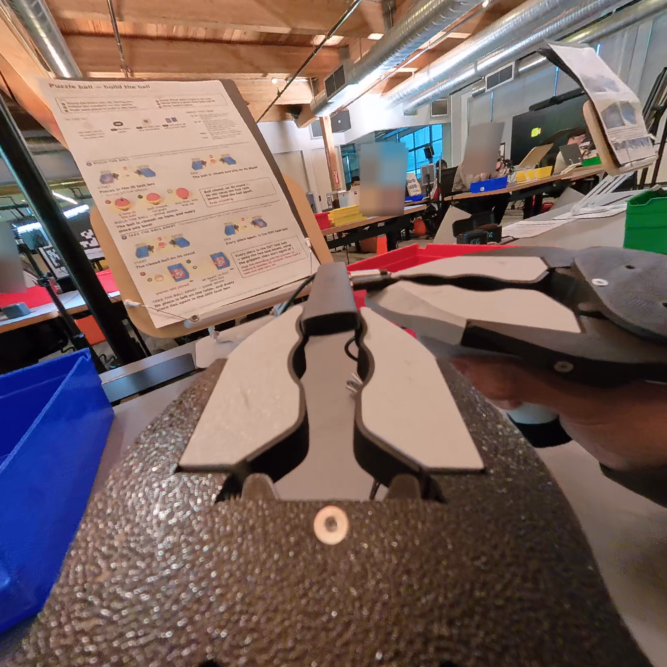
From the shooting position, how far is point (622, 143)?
0.835m

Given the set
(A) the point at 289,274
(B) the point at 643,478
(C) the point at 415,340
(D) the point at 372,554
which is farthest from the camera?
(A) the point at 289,274

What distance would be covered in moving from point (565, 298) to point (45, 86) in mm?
721

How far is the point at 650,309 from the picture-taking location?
0.109 m

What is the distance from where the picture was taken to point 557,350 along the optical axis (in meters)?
0.104

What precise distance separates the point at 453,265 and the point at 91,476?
1.310 feet

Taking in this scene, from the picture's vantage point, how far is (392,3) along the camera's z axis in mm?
4143

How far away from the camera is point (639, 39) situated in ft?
16.270

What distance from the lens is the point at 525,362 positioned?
0.424ft

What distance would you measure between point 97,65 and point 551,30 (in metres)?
6.845

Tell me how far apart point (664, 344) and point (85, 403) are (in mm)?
475

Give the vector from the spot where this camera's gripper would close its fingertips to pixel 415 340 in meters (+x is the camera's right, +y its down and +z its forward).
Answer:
(0.030, 0.013, -0.042)

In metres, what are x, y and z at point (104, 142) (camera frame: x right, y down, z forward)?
(-0.354, -0.294, 0.432)

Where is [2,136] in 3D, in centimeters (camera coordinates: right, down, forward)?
(-66.1, -39.4, 55.9)

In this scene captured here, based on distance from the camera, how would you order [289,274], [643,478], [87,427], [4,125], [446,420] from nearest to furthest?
[446,420]
[643,478]
[87,427]
[289,274]
[4,125]

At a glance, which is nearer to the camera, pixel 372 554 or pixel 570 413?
pixel 372 554

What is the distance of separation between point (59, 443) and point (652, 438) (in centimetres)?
41.1

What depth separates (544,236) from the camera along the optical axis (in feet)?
2.722

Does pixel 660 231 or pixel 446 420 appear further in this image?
pixel 660 231

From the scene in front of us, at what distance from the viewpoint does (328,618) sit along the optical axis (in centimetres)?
3.9

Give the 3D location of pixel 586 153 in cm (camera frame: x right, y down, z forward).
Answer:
(349.0, -249.2, 386.4)

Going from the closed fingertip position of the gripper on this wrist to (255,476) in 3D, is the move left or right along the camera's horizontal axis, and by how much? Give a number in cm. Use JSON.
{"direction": "left", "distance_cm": 1.6}

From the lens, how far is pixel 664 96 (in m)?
1.621

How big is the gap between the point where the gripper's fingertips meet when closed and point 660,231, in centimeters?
73.0

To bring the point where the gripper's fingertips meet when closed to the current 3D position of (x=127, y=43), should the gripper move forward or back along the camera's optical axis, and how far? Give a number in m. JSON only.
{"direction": "forward", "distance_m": 3.684}

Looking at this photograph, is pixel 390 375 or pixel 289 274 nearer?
pixel 390 375

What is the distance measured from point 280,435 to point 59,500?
11.61 inches
